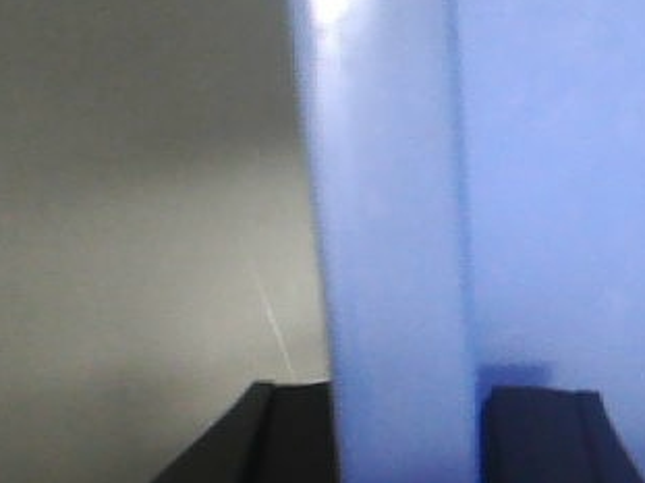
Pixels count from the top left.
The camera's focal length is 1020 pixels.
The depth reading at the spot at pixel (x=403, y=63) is 7.4 centimeters.
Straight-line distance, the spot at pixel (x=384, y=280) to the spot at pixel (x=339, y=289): 0.4 centimeters.
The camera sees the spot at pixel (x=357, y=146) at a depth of 7.7 centimeters.
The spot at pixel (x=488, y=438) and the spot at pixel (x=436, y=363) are 1.8 centimeters apart.
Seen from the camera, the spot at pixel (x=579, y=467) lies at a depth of 9.2 centimeters.
